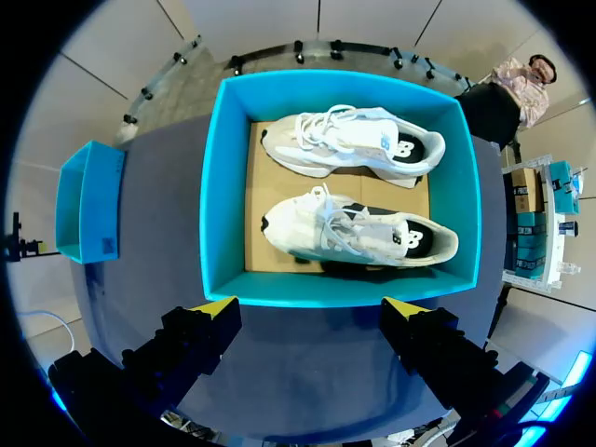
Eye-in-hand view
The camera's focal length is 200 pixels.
> closest to cam between point 206,210 and point 198,97?
point 206,210
> How far do you reckon point 198,97 is from point 302,361 in millimeters? Just the number.
1776
> Point 260,112 — depth in millimeters? Just the number.
298
> Give me the range from the camera to point 173,281. Report lengths in millimeters. Just the number.
342
> Determine whether point 273,80 is positioned at a distance of less than 400 mm from the camera. Answer yes or no.
yes
> From where this photo was taken, how far away is point 260,162 in millimeters? Just the number.
334
> Checking: how far is point 273,80 from point 260,112 in millimeters? Just the number.
93
> how far away is point 302,361 from the camera in this shot
Report lengths in millimeters. Just the number.
344
